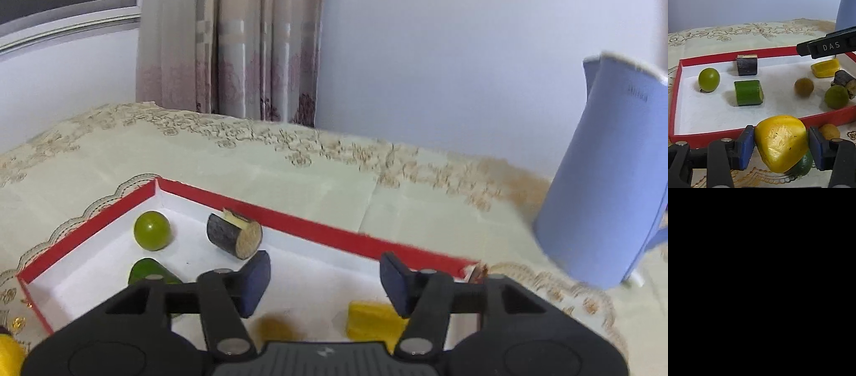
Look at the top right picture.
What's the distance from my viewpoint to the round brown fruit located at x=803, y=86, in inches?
12.4
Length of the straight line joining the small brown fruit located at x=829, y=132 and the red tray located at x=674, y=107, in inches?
7.3
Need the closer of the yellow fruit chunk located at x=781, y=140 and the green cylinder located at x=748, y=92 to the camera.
yellow fruit chunk
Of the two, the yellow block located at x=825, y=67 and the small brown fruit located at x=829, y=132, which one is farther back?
yellow block
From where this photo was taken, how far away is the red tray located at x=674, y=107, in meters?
0.224
